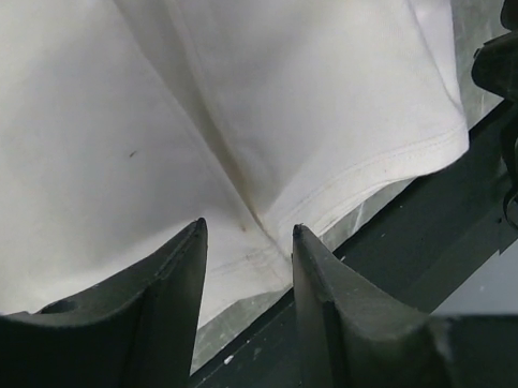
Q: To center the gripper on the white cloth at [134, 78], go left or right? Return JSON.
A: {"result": "left"}
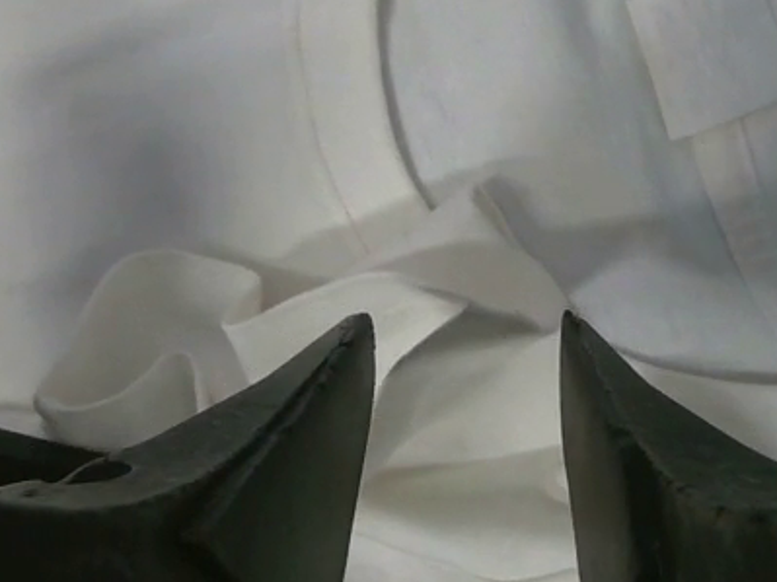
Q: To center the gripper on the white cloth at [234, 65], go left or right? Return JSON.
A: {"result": "left"}
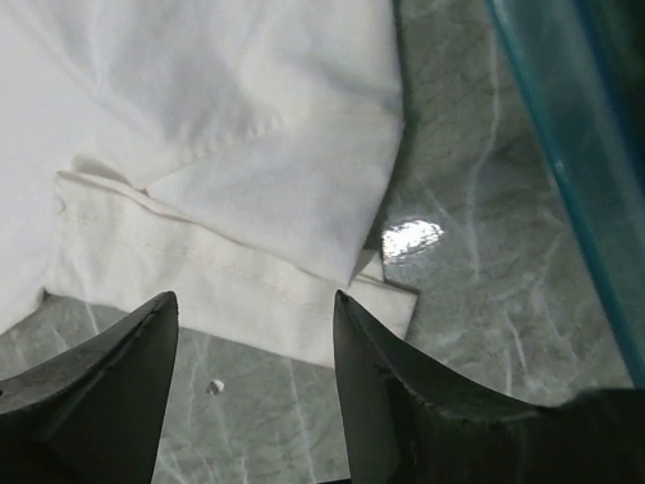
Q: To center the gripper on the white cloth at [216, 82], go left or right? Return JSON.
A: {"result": "left"}
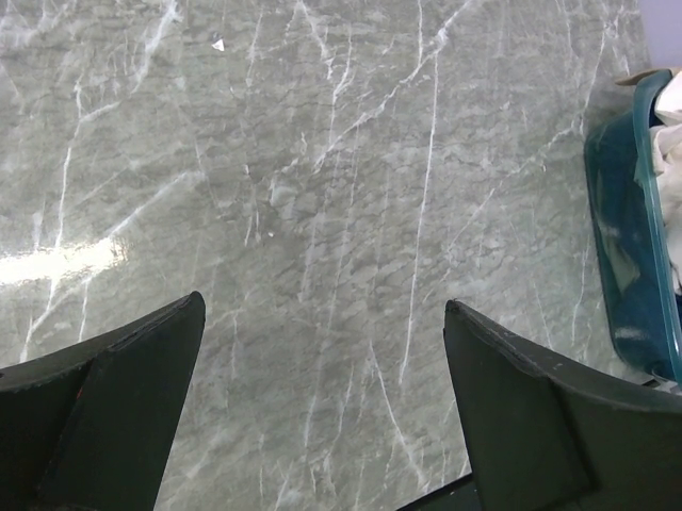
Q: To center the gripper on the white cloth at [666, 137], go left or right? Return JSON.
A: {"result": "right"}
